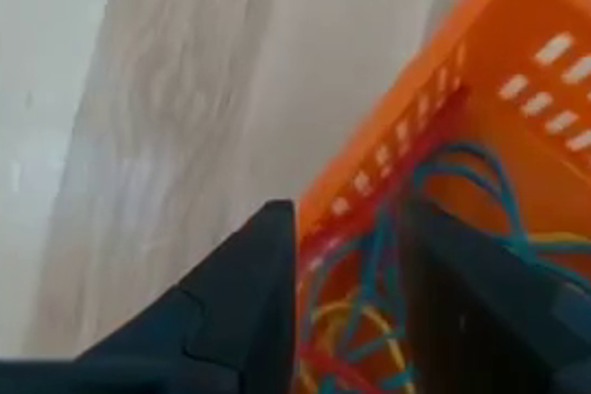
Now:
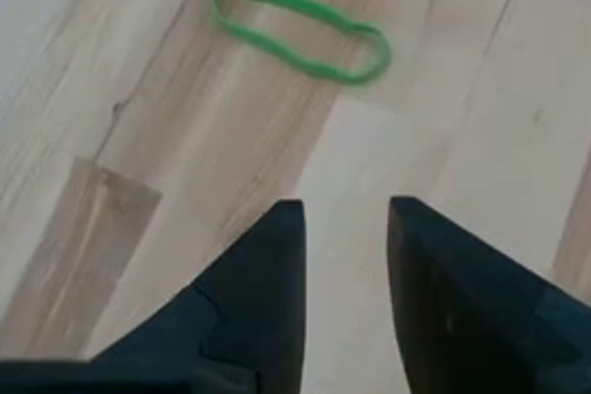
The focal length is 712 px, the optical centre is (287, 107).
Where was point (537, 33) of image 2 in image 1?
out of view
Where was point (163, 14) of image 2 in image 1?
out of view
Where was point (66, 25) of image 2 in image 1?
out of view
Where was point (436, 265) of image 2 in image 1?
on the gripper
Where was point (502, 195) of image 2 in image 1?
out of view
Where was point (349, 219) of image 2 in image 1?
out of view
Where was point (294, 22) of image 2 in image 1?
out of view
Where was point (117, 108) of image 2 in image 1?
out of view
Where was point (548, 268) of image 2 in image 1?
out of view
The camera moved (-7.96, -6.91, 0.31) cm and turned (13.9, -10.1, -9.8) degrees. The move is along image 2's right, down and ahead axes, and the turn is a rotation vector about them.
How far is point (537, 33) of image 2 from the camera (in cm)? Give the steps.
In image 1: out of view, so can't triangulate
Estimated depth ≈ 25.5 cm
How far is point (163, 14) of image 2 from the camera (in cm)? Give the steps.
In image 1: out of view, so can't triangulate
Estimated depth ≈ 29.0 cm
